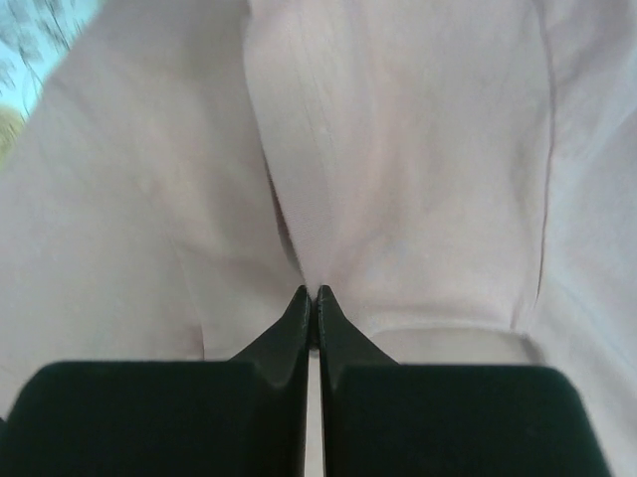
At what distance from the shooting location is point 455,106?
204 mm

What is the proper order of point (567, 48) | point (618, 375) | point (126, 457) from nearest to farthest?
point (126, 457), point (567, 48), point (618, 375)

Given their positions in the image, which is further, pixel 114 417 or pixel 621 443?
pixel 621 443

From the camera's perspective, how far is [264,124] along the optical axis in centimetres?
20.6

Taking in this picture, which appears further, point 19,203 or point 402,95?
point 19,203

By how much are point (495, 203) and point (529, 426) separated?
197mm

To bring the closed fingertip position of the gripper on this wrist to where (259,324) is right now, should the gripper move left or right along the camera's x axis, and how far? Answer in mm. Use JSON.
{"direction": "left", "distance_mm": 33}

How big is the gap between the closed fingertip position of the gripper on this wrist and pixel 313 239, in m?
0.054

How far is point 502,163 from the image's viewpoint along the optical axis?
0.206 m

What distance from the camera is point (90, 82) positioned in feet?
0.707

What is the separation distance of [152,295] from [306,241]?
10.0cm

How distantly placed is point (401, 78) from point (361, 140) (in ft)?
0.126

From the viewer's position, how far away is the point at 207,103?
0.701 ft

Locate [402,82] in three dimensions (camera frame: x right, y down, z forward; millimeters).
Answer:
(43, -83, 202)

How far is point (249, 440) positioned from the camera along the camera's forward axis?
0.036 metres

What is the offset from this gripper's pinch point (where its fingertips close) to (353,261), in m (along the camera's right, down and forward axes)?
(0.020, -0.009, 0.061)

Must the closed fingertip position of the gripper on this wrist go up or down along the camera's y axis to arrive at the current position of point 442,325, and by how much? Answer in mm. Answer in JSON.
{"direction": "down", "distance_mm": 27}

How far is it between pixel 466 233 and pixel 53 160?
23.6 cm

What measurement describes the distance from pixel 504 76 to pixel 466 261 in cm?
9.9

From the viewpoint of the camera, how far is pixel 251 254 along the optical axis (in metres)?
0.222

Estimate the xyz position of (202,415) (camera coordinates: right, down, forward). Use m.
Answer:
(-0.009, 0.014, 0.031)

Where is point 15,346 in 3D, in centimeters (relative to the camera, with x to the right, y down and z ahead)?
(-18.5, 6.3, 23.5)

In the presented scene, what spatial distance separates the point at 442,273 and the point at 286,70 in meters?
0.135

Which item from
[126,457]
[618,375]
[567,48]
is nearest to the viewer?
[126,457]

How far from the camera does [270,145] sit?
0.207 m

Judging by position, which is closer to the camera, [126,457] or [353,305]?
[126,457]

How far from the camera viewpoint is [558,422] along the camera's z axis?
0.100 ft
